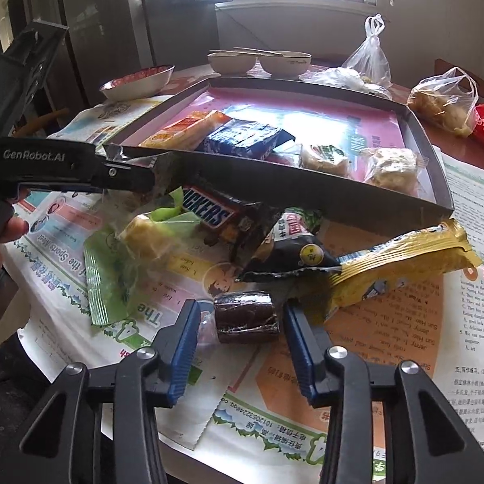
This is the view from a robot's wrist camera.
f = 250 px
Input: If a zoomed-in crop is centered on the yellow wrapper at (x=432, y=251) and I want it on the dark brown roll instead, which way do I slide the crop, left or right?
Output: left
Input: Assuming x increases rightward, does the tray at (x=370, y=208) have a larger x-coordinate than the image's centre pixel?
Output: yes
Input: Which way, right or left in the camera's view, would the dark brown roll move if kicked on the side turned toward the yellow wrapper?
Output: left
